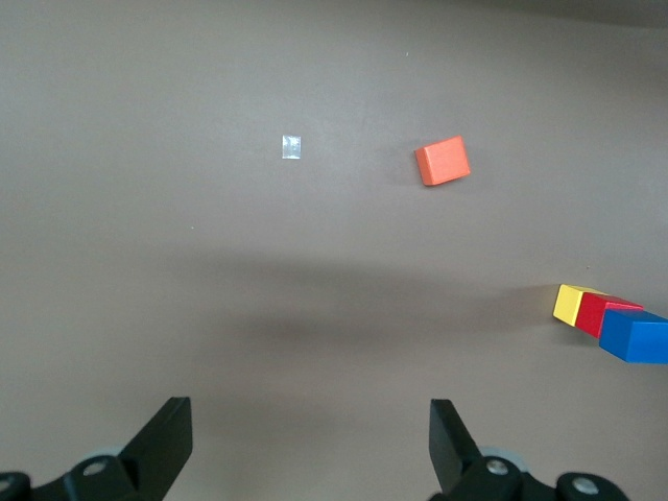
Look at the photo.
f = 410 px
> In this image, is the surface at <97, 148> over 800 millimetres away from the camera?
Nope
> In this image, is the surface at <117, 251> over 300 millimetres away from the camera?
Yep
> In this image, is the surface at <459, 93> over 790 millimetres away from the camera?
Nope
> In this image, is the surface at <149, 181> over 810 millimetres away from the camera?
Nope
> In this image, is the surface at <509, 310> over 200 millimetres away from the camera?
Yep
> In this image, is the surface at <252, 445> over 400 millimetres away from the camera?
Yep
